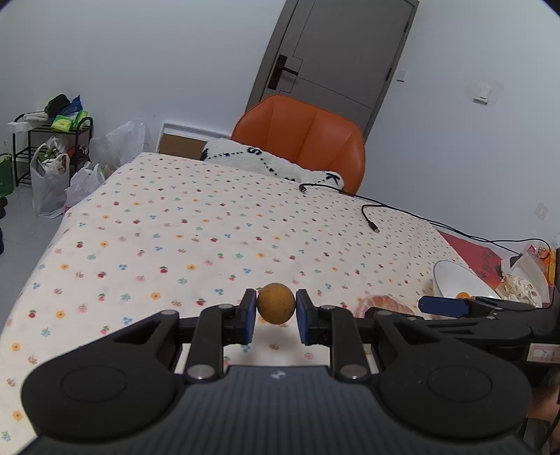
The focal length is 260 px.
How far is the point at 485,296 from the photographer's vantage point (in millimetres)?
323

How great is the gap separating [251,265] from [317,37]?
161.9cm

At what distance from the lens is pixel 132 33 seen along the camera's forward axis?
1013 millimetres

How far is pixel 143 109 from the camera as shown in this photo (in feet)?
4.323

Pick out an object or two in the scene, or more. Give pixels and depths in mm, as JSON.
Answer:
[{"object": "flowered tablecloth", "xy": [174, 227], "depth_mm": 264}, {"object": "red sheet", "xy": [472, 252], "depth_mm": 596}, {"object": "small round brown-yellow fruit", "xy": [275, 301], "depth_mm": 145}]

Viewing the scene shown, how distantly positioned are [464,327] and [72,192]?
1454mm

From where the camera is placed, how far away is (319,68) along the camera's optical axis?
54.57 inches

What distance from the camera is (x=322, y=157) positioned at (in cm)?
88.1

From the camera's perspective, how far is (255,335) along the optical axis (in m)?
0.187

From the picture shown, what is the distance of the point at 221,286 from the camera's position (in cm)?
21.8

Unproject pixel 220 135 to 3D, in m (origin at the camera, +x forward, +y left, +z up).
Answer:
(1.510, 0.362, 0.607)

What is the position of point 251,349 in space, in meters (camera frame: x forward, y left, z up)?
(0.175, 0.020, -0.083)

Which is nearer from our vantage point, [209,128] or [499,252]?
[499,252]

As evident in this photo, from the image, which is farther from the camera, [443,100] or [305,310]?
[443,100]

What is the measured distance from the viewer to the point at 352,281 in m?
0.292

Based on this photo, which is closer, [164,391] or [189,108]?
[164,391]

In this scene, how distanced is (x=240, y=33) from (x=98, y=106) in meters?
0.989

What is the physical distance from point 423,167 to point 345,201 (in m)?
0.959
